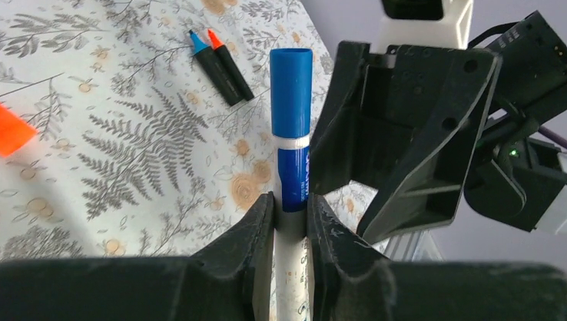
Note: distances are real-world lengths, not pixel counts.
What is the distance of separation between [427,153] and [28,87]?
0.295 metres

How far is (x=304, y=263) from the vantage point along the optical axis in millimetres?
155

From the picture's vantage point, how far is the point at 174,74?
367 mm

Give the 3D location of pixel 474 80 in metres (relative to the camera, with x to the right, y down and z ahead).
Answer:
(0.101, -0.043, 0.170)

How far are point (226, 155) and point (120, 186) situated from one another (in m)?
0.123

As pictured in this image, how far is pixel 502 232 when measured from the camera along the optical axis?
647 mm

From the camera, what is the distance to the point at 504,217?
0.849ft

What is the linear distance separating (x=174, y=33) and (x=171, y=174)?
0.173 metres

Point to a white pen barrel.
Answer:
(291, 280)

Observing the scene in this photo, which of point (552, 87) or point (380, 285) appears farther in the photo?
point (552, 87)

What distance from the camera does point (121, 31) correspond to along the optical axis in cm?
33.7

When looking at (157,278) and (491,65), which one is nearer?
(157,278)

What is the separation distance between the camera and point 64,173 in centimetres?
26.3

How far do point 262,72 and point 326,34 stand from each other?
249 mm

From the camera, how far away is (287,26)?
0.571m

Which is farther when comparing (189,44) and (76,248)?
(189,44)

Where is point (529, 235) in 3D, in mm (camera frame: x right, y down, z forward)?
(485, 148, 621)

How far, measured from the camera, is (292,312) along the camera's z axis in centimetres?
16.4
